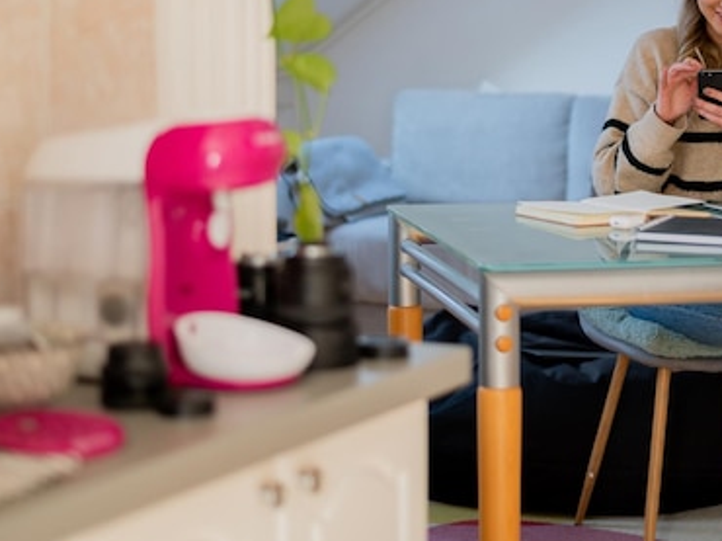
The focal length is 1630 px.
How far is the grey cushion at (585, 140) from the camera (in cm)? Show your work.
Edges: (592, 94), (572, 199)
Real size ≈ 32.1 cm
Apparent size = sqrt((592 - 572)^2 + (199 - 94)^2) = 107 px
Depth = focal length * real size / apparent size = 1630 * 32.1 / 107 = 489.0 cm
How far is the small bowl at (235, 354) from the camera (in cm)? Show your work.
Edges: (172, 326), (314, 358)
Real size ≈ 11.5 cm
Apparent size = sqrt((314 - 172)^2 + (358 - 326)^2) = 146 px
Depth = focal length * real size / apparent size = 1630 * 11.5 / 146 = 128.4 cm
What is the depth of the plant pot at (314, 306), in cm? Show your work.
Edges: (308, 243), (318, 368)
Real size ≈ 10.7 cm
Apparent size = sqrt((318 - 308)^2 + (368 - 243)^2) = 125 px
Depth = focal length * real size / apparent size = 1630 * 10.7 / 125 = 139.5 cm
